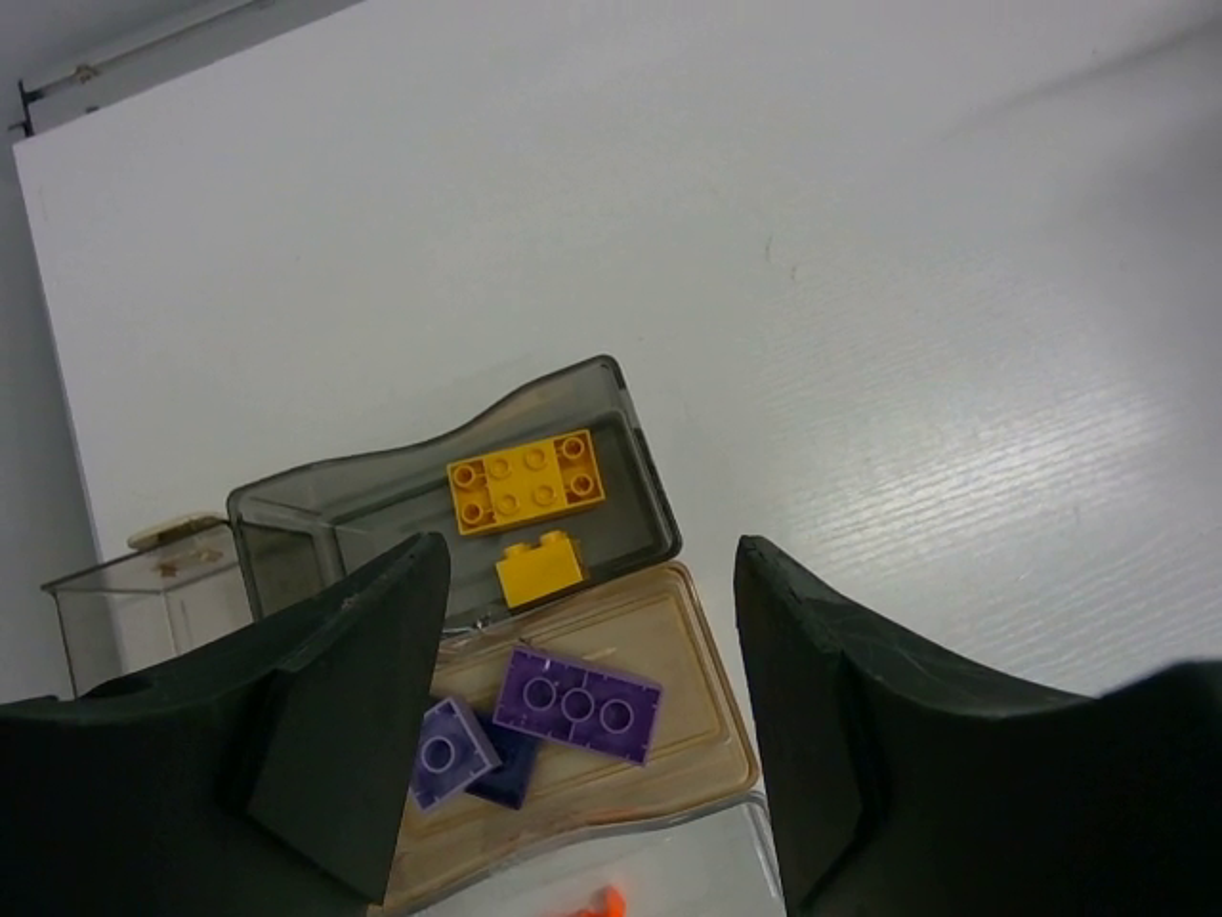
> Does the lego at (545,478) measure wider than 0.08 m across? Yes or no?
No
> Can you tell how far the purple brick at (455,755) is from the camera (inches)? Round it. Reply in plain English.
The distance between the lens and the purple brick at (455,755) is 11 in.
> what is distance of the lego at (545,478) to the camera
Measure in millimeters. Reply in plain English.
The lego at (545,478) appears at a camera distance of 317 mm.
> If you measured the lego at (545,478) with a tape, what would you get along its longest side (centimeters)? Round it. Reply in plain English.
The physical length of the lego at (545,478) comes to roughly 6 cm.
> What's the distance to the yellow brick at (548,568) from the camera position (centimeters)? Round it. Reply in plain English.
The yellow brick at (548,568) has a depth from the camera of 30 cm.
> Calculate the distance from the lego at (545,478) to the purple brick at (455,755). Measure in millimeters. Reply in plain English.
distance from the lego at (545,478) to the purple brick at (455,755) is roughly 115 mm
